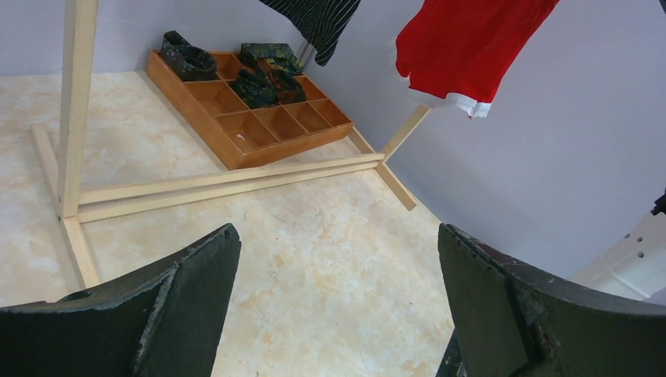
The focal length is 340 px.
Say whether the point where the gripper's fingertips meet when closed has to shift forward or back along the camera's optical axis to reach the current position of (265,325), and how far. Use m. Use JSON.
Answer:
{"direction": "forward", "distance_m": 0.262}

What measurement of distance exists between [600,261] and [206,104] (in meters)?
0.663

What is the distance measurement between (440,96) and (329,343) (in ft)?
1.271

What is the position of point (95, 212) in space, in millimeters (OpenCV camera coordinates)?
(-276, 27, 381)

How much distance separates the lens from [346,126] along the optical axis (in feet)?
2.531

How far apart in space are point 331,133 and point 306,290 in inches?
14.55

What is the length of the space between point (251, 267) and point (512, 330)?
40.8cm

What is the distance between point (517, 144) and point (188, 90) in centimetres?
66.2

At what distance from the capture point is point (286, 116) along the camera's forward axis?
674 mm

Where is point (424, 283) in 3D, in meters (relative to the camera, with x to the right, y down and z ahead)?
(0.156, 0.172, 0.615)

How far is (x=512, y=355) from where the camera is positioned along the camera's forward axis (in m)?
0.086

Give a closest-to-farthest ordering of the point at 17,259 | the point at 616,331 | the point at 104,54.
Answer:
the point at 616,331 → the point at 17,259 → the point at 104,54

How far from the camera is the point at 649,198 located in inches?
25.24

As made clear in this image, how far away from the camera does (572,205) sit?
2.337 feet

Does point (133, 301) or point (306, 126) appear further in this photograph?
point (306, 126)

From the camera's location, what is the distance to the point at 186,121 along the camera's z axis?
0.573 m

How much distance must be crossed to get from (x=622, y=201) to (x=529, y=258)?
22.4cm

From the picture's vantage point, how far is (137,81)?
1.887ft

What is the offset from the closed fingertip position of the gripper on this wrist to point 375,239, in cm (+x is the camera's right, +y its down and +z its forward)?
(6.9, 7.4, 47.8)

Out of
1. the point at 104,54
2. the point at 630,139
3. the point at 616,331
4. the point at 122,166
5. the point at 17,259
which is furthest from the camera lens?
the point at 630,139

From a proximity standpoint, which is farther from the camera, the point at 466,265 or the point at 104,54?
the point at 104,54

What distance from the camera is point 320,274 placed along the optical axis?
507mm

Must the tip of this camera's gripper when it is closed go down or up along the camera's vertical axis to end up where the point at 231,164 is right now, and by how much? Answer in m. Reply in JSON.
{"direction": "up", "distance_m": 0.058}

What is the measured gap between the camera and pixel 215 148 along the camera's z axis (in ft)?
1.811

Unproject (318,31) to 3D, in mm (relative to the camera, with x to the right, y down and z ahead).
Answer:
(-19, -147, 315)

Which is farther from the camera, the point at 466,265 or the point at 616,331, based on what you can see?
the point at 466,265

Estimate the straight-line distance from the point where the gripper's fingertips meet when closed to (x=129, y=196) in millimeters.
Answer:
349
